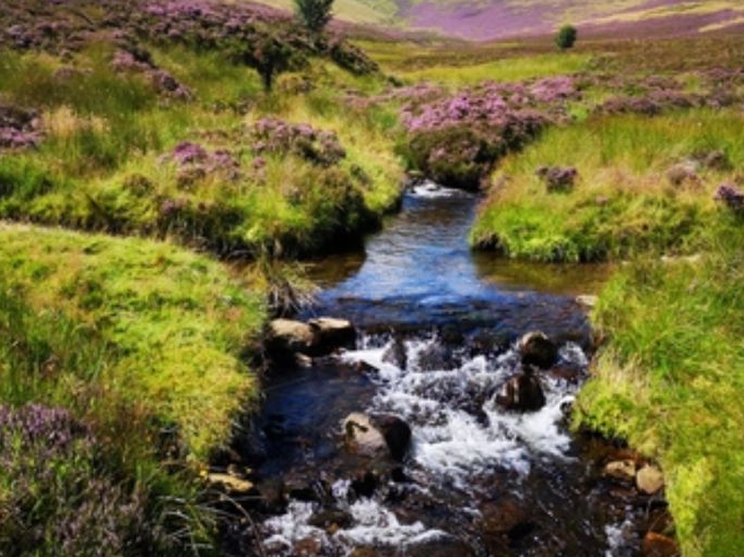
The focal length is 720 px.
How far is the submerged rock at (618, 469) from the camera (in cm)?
733.2
